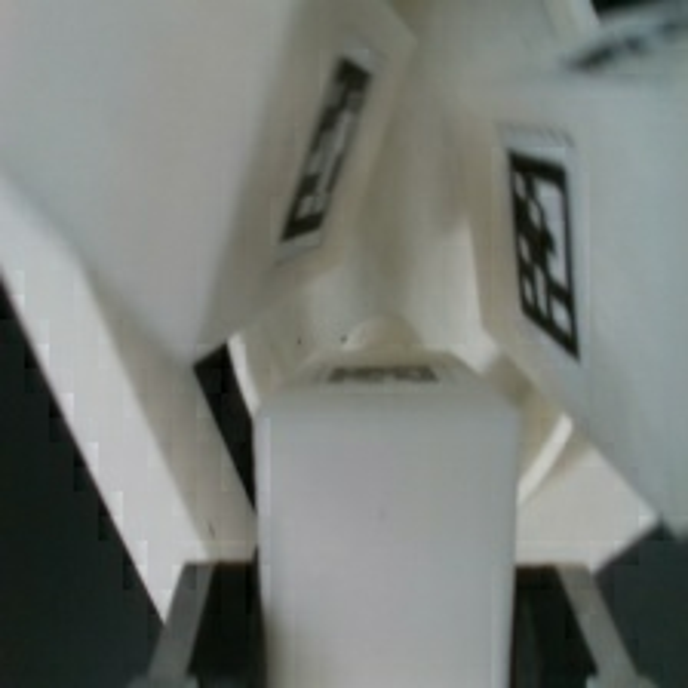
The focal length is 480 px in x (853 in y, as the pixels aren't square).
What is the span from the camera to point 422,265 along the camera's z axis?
149 millimetres

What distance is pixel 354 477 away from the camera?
0.223 ft

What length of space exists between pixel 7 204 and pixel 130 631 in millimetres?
101

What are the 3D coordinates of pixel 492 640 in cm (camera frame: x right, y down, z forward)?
(2.1, 2.5, 7.2)

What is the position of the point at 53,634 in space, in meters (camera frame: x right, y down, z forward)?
(-0.115, 0.065, 0.189)

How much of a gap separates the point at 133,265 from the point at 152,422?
3.69 inches

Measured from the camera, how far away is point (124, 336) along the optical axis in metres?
0.140

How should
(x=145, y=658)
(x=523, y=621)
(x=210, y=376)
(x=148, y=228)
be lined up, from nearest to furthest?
(x=148, y=228) < (x=523, y=621) < (x=210, y=376) < (x=145, y=658)

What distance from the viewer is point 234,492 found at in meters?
0.170

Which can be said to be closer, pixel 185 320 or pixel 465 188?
pixel 185 320

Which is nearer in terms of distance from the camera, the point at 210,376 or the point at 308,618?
the point at 308,618

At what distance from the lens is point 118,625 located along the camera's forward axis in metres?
0.187

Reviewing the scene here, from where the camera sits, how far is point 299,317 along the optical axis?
0.148 m

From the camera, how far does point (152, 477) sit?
142 millimetres

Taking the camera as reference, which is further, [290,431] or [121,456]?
[121,456]

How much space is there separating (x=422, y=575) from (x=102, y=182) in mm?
50

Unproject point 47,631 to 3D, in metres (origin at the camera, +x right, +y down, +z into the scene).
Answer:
(-0.117, 0.064, 0.189)

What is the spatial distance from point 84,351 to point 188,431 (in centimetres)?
3.4

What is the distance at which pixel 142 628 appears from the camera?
0.610 feet

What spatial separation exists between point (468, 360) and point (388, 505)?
3.57 inches

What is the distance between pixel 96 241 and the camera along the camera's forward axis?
0.055 meters

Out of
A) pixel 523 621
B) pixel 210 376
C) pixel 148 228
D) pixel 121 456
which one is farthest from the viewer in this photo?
pixel 210 376
